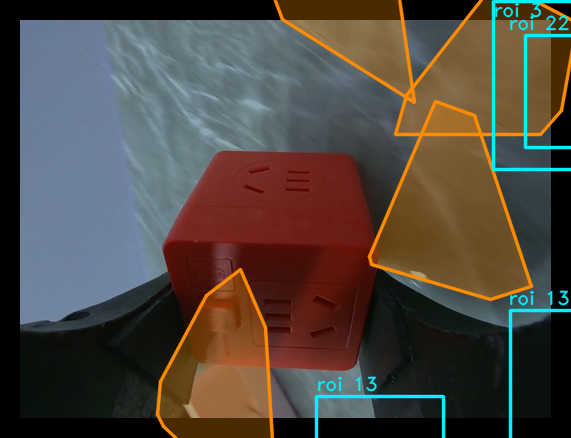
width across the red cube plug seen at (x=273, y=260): 5.9 cm
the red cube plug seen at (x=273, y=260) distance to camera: 9.0 cm
